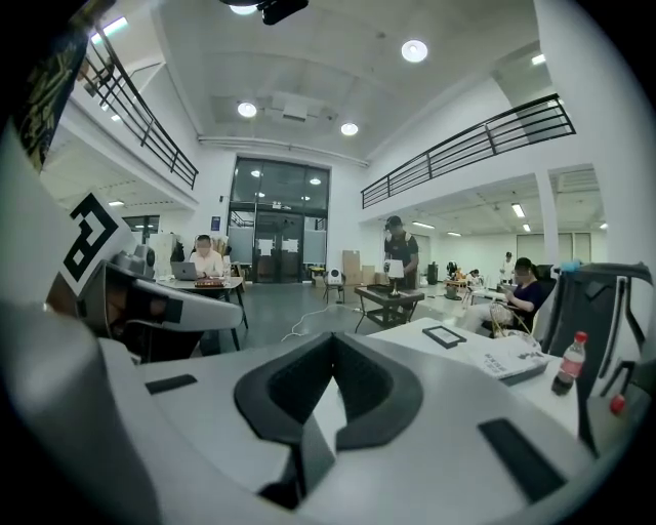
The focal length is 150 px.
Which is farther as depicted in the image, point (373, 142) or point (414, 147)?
point (373, 142)

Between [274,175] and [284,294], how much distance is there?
4118 mm

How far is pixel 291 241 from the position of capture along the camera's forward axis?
207.66 inches

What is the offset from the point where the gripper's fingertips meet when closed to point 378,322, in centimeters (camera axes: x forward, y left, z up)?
(150.8, -50.1, -66.7)

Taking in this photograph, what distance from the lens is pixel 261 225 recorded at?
4893 millimetres

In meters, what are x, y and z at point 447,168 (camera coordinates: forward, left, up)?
(2.593, -2.404, 1.895)

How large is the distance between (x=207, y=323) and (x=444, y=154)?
4240 mm

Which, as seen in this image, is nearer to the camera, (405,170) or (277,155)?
(405,170)

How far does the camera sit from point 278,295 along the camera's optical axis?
12.338 feet

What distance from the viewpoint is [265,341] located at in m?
1.669

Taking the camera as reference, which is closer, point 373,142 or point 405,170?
point 405,170

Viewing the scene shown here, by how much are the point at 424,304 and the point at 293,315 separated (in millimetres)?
3322

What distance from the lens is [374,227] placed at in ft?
20.008

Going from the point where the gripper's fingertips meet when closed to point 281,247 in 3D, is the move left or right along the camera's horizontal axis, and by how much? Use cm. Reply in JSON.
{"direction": "left", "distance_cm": 181.0}

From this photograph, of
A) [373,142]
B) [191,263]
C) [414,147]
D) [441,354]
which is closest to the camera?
[441,354]

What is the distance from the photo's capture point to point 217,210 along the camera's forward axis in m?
4.083

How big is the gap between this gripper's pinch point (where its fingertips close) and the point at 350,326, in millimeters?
2334

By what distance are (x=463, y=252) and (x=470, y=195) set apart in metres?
3.548

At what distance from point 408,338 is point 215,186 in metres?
5.976

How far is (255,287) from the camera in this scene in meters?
4.455

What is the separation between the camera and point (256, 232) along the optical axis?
484.5 centimetres

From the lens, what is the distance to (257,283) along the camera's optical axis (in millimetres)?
4879

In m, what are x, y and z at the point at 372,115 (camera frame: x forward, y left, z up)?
(3.382, -1.077, 4.010)

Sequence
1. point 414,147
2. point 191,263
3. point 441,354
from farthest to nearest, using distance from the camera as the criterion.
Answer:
point 414,147
point 191,263
point 441,354

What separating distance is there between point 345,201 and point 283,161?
2.789 meters

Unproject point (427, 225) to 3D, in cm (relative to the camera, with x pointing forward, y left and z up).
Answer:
(505.2, -338.4, 118.2)

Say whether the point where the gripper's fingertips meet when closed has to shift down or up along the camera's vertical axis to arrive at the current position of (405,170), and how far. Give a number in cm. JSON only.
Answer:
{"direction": "up", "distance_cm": 247.8}
